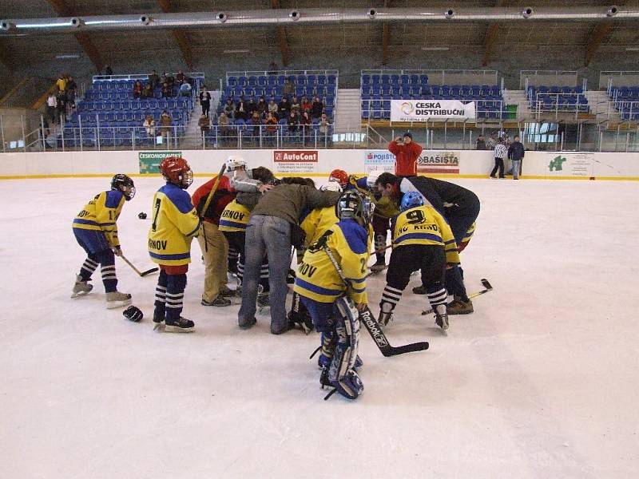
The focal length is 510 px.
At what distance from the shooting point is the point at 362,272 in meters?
3.00

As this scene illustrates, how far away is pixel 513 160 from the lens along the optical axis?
57.4ft

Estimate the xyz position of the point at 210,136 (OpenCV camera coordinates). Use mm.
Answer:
(-3989, -3755, 18828)

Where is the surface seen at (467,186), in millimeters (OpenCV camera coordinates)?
(4472, -1603, 15531)

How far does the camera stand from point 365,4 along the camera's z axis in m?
22.8

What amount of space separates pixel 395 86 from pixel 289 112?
5566 mm

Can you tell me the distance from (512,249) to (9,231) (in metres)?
8.06

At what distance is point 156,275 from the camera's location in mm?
6082

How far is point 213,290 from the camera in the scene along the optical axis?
5039mm

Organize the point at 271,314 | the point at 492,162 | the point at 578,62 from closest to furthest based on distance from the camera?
the point at 271,314 → the point at 492,162 → the point at 578,62

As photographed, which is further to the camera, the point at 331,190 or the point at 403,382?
the point at 331,190

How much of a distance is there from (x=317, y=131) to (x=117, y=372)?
15782 millimetres

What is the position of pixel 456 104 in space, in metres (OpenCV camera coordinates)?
(5.14, -5.08, 19.31)

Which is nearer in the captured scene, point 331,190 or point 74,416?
point 74,416

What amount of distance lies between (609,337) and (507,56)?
24.1 m

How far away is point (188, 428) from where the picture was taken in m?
2.83

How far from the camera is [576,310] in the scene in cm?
480

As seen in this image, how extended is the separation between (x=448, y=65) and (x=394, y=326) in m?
23.6

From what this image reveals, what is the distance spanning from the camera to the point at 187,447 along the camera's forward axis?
2648 mm

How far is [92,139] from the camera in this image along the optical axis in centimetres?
1931

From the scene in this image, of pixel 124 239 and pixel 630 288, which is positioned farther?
pixel 124 239

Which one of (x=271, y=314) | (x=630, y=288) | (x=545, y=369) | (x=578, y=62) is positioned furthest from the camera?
(x=578, y=62)

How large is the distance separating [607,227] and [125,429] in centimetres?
859
